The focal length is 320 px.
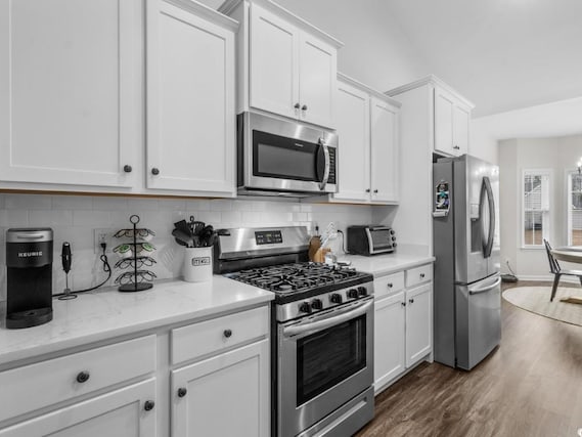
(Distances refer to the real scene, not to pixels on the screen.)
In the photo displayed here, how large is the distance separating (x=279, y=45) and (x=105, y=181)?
1.34 m

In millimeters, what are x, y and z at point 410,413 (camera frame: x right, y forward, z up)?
(818, 2178, -1339)

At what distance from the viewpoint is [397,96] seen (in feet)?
10.6

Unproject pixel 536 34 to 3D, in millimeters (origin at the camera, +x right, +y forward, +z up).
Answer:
(2533, 3299, 1901)

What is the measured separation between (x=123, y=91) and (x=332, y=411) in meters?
2.00

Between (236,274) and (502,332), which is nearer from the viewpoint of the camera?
(236,274)

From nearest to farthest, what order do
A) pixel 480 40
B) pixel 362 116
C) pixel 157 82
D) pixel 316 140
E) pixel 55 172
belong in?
pixel 55 172 → pixel 157 82 → pixel 316 140 → pixel 362 116 → pixel 480 40

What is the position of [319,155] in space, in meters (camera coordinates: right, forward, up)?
(0.20, 2.23, 0.45)

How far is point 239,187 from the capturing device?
1899mm

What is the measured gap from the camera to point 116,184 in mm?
1422

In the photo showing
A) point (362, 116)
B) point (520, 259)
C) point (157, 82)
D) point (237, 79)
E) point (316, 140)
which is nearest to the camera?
point (157, 82)

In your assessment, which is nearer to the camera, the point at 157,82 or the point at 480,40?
the point at 157,82

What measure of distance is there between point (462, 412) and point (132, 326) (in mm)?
2256

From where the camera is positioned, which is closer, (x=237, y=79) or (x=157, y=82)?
(x=157, y=82)

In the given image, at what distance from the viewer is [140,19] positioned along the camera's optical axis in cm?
149

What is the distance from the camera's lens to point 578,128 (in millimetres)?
5924

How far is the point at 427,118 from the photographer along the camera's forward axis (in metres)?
2.98

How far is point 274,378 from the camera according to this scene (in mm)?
1562

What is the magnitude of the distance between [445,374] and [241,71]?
2.86 m

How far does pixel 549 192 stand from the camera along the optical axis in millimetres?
6545

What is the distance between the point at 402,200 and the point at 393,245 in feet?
1.51

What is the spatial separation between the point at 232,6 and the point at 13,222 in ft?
5.39

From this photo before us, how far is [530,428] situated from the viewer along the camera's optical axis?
203cm
